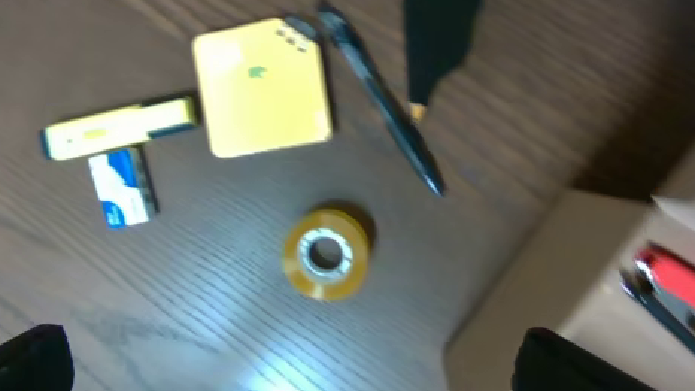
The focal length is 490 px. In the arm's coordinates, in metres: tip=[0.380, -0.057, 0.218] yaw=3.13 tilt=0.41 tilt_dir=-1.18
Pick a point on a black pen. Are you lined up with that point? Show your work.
Black pen: pixel (346, 39)
Where the gripper would land: (344, 205)
Gap right in the picture ≈ 0.000 m
Gap up in the picture ≈ 0.105 m
Picture right, in the arm's axes = (cos(yaw), sin(yaw)) = (cos(3.13), sin(3.13)) = (-1.000, 0.012)
Picture up, in the arm's axes = (-sin(yaw), cos(yaw)) = (-0.012, -1.000)
Move = gap right × picture right + gap up × picture up = 0.000 × (-1.000, 0.012) + 0.105 × (-0.012, -1.000) = (-0.001, -0.105) m
New position = tip + move = (0.380, -0.057) + (-0.001, -0.105) = (0.379, -0.162) m
Length of the move = √((-0.001)² + (-0.105)²) = 0.105 m
Lined up (within 0.02 m)? 0.105 ≥ 0.02, so no
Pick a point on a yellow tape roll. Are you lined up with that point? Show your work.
Yellow tape roll: pixel (325, 282)
Where the gripper would land: (344, 205)
Gap right in the picture ≈ -0.010 m
Gap up in the picture ≈ -0.047 m
Picture right, in the arm's axes = (cos(yaw), sin(yaw)) = (cos(3.13), sin(3.13)) = (-1.000, 0.012)
Picture up, in the arm's axes = (-sin(yaw), cos(yaw)) = (-0.012, -1.000)
Move = gap right × picture right + gap up × picture up = -0.010 × (-1.000, 0.012) + (-0.047) × (-0.012, -1.000) = (0.011, 0.047) m
New position = tip + move = (0.380, -0.057) + (0.011, 0.047) = (0.391, -0.010) m
Length of the move = √(0.011² + 0.047²) = 0.048 m
Lined up (within 0.02 m)? 0.048 ≥ 0.02, so no
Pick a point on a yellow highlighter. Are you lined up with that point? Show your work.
Yellow highlighter: pixel (108, 130)
Where the gripper would land: (344, 205)
Gap right in the picture ≈ -0.162 m
Gap up in the picture ≈ 0.048 m
Picture right, in the arm's axes = (cos(yaw), sin(yaw)) = (cos(3.13), sin(3.13)) = (-1.000, 0.012)
Picture up, in the arm's axes = (-sin(yaw), cos(yaw)) = (-0.012, -1.000)
Move = gap right × picture right + gap up × picture up = -0.162 × (-1.000, 0.012) + 0.048 × (-0.012, -1.000) = (0.161, -0.050) m
New position = tip + move = (0.380, -0.057) + (0.161, -0.050) = (0.541, -0.107) m
Length of the move = √(0.161² + (-0.050)²) = 0.169 m
Lined up (within 0.02 m)? 0.169 ≥ 0.02, so no
